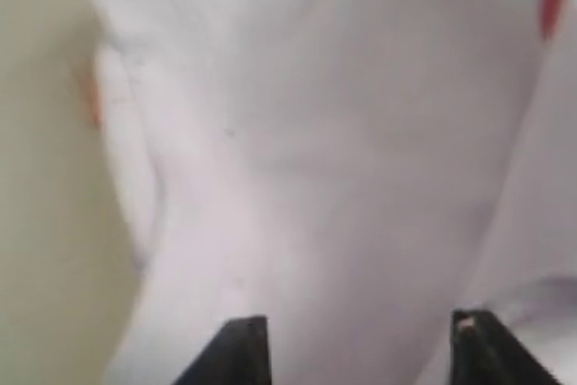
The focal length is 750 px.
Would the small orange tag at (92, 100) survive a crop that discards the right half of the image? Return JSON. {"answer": "yes"}
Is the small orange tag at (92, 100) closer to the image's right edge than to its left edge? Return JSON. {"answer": "no"}
